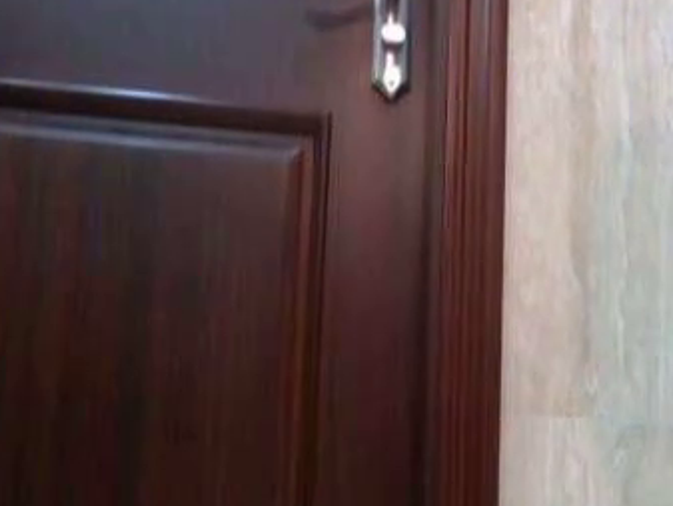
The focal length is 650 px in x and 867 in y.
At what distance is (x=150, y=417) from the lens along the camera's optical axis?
77.6 centimetres

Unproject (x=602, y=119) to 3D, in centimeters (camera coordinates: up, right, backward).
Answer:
(11.3, 29.8, -70.5)

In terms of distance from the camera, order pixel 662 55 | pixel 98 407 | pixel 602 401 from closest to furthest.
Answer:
pixel 602 401, pixel 662 55, pixel 98 407

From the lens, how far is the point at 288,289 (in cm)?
79.1

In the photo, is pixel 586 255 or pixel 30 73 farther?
pixel 30 73

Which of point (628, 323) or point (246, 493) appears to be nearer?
point (628, 323)

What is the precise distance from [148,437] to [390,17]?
1.549 feet

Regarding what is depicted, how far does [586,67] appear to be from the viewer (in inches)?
28.16

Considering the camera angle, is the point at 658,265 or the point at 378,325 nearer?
the point at 658,265

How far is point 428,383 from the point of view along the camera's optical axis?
668 millimetres

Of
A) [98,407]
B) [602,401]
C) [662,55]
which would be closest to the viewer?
[602,401]

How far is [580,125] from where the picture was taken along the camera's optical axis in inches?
27.75

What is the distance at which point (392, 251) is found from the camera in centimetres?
79.4

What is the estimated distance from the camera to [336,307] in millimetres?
786

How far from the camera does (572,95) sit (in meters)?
0.710

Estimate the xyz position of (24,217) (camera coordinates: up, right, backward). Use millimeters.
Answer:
(28, -353, -812)

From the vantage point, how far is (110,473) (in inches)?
30.26

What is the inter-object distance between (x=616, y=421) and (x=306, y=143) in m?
0.437

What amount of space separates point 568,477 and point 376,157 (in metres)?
0.365

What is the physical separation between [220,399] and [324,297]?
0.150 metres

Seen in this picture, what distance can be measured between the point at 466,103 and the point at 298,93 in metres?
0.227

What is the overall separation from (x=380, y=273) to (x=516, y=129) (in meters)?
0.205

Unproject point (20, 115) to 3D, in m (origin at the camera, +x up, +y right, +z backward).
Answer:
(0.117, -0.361, -0.831)
